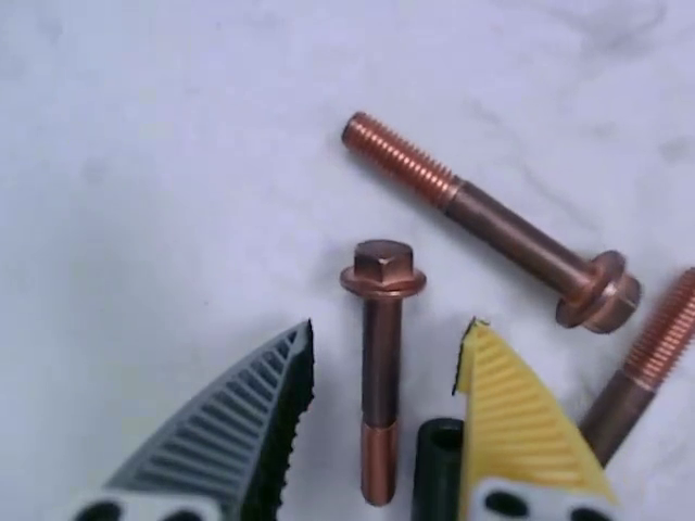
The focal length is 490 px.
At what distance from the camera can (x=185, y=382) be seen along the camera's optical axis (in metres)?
0.140

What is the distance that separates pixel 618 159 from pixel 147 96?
0.112 m

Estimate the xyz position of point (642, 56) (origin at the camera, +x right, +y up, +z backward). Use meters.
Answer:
(0.063, 0.044, -0.105)

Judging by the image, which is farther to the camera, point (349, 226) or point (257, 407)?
point (349, 226)

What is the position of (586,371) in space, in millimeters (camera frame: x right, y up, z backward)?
(59, -28, -123)

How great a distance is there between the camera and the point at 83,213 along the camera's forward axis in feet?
0.429

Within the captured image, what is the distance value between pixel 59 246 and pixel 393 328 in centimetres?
9.4

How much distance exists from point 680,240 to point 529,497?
0.075 m

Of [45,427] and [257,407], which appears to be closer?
[257,407]

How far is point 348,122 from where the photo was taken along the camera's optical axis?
4.31 inches

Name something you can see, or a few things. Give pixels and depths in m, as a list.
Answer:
- black sleeve [437,468]: 0.111 m
- copper bolt [380,370]: 0.118 m

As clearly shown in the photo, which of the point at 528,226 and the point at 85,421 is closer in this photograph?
the point at 528,226

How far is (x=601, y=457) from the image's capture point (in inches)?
4.59

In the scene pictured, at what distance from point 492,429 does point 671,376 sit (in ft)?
0.206

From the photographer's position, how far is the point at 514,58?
0.108 metres

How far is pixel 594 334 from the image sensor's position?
0.120 metres

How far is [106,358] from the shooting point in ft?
0.464

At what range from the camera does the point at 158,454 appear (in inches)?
3.36
